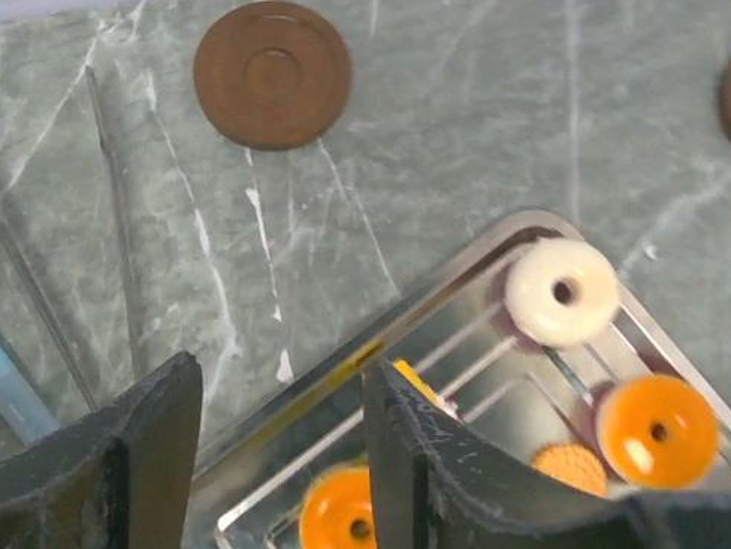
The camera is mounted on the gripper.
By my estimate, the surface at (x=562, y=308) is 40.9cm from the camera.
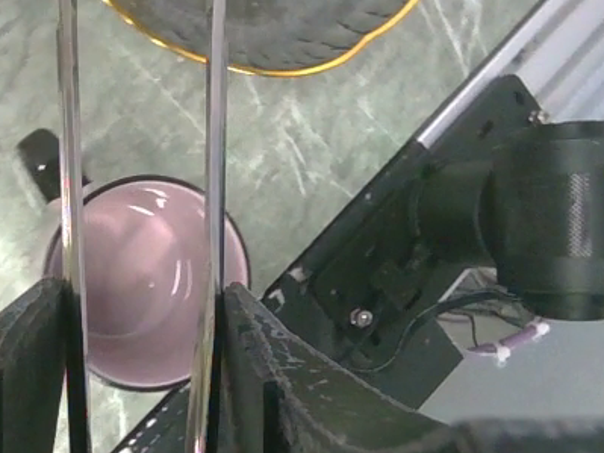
By my estimate, the surface at (x=409, y=323) is 41.7cm from the camera.
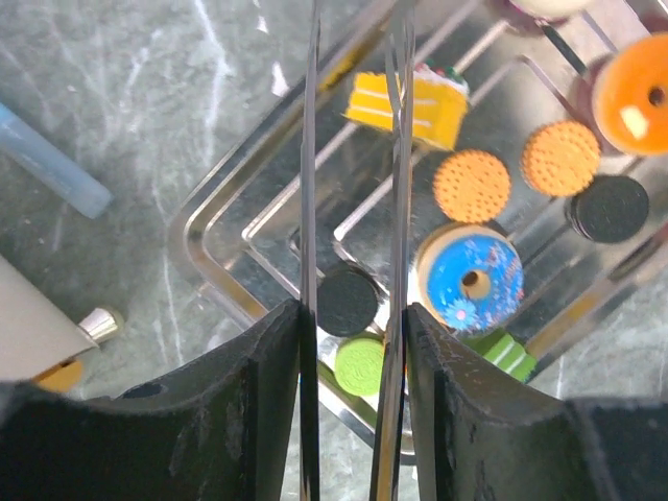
By my estimate, the surface at (x=613, y=128) is 25.6cm from the camera.
